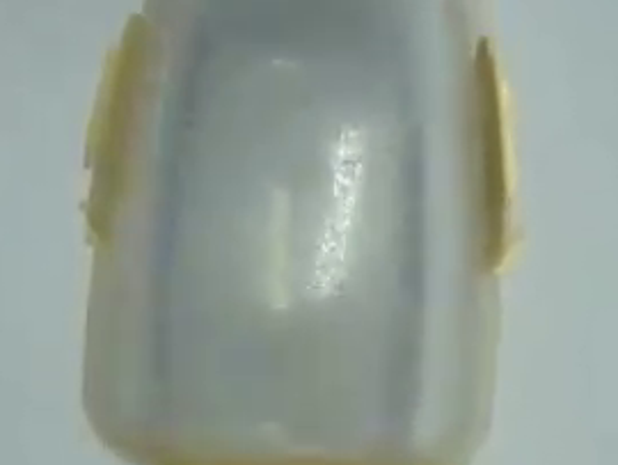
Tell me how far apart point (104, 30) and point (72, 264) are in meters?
0.118

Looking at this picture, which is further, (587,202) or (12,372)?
(587,202)

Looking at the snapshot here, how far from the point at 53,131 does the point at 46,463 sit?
15.0 cm

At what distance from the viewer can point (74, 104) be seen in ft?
0.665

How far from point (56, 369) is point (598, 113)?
29.6cm

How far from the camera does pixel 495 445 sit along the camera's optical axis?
0.185 metres

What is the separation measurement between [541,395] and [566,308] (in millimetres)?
42

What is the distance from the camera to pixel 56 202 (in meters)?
0.192

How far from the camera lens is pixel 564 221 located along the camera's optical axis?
8.27 inches

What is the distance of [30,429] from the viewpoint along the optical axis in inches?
6.69

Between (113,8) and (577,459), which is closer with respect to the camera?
(577,459)

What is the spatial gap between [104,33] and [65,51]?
0.071 feet

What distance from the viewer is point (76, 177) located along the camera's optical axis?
19.5 centimetres

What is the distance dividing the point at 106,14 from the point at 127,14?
0.012m

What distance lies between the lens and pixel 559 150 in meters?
0.218

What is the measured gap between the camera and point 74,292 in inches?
7.26

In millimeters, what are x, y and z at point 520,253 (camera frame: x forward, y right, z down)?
(204, 96, 8)

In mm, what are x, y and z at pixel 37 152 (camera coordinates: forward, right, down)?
(197, -124, -40)

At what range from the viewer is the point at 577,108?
0.225 metres

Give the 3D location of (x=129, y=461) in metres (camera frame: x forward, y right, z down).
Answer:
(0.170, -0.072, 0.091)

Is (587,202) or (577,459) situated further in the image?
(587,202)
